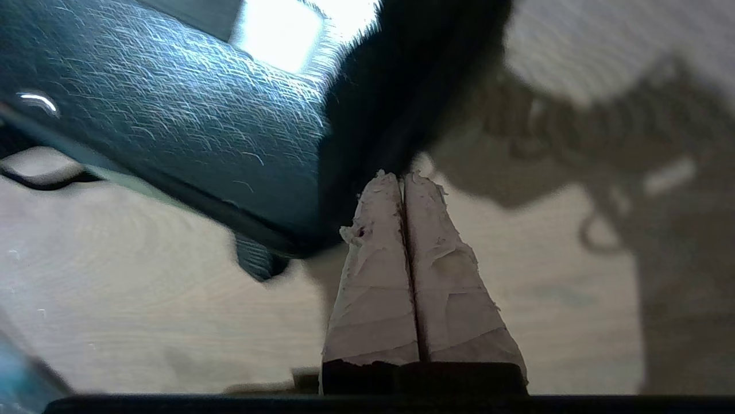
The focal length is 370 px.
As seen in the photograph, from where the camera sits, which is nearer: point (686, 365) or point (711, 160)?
point (711, 160)

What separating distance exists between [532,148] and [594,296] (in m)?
0.183

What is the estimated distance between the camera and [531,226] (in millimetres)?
340

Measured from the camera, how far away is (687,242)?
339mm

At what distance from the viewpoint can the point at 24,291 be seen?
1.362 ft

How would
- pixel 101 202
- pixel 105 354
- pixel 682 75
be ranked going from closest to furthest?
pixel 682 75 → pixel 101 202 → pixel 105 354

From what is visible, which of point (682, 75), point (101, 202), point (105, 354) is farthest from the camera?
point (105, 354)

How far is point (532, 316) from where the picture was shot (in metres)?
0.392

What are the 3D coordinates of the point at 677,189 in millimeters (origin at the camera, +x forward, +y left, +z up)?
(315, -265, 17)

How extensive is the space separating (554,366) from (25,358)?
65.6 cm

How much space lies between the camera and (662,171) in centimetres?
30.8

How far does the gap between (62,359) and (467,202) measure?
53.6cm

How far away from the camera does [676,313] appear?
379 mm

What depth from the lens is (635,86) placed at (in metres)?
0.279

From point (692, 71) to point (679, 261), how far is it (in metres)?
0.179

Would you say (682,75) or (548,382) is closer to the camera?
(682,75)

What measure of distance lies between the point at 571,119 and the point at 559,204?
77 mm

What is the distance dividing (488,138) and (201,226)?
280 mm

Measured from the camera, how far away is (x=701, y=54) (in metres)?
0.270

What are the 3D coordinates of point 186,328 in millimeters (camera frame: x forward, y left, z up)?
(429, 213, -140)

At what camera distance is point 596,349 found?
1.349 ft

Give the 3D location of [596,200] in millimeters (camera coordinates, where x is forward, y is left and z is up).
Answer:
(323, -200, 7)
